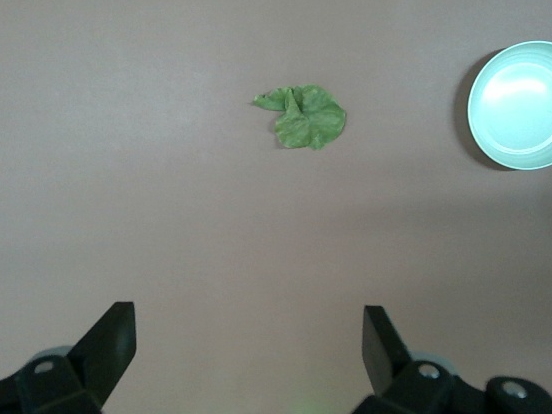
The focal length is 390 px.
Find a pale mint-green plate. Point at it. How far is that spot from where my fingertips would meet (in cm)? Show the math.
Where the fingertips would meet: pixel (249, 324), depth: about 16.4 cm
Pale mint-green plate: pixel (529, 99), depth: about 61.6 cm
Forward = object depth - fingertip depth = 61.6 - 16.4 = 45.2 cm
Right of the fingertips: about 41.9 cm
Down from the fingertips: about -18.9 cm
Straight-line distance = sqrt(forward^2 + right^2 + down^2) = sqrt(45.2^2 + 41.9^2 + (-18.9)^2) = 64.5 cm
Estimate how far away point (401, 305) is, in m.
0.671
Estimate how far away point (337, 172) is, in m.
0.644
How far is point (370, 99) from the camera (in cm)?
62.8
